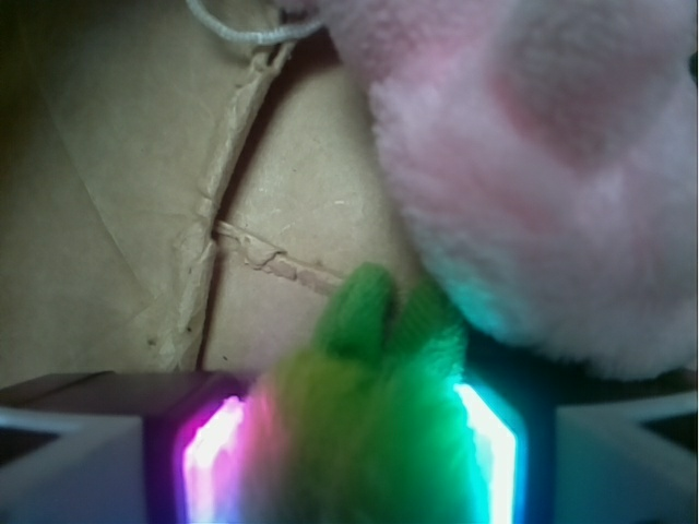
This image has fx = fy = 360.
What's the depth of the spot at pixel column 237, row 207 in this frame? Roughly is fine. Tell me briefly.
It's roughly 0.06 metres from the lens.
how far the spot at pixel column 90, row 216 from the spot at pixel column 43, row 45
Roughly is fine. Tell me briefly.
Roughly 0.04 metres in a straight line.
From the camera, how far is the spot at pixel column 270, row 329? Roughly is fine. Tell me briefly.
It's roughly 0.06 metres from the lens.
